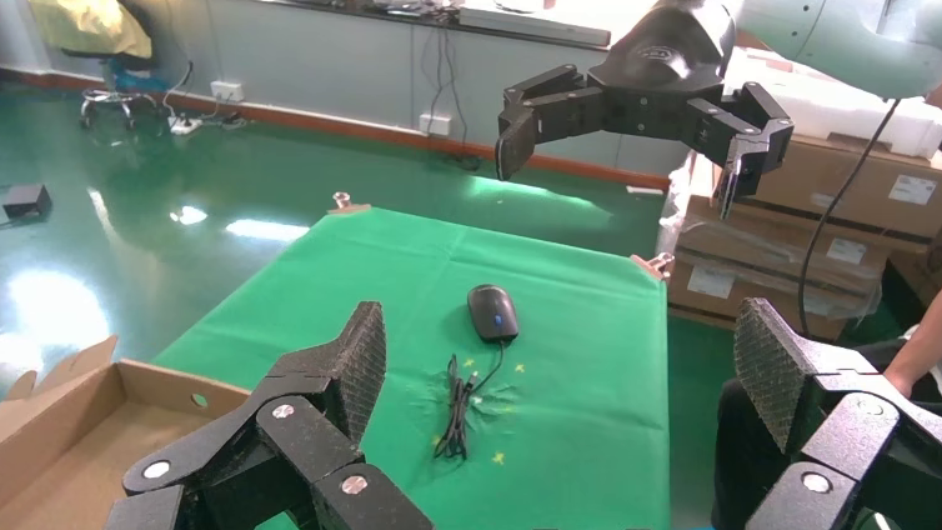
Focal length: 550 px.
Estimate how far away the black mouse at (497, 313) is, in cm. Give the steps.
Physical span ≈ 5.7 cm
Endpoints: (472, 319), (515, 310)
Span in the image = √((515 − 472)² + (319 − 310)²) = 44 px
Depth = focal length × physical span ÷ span in the image = 550 × 5.7 ÷ 44 = 71.2 cm
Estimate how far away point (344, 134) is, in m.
3.160
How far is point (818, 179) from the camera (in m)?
1.611
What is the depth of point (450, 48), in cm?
276.7
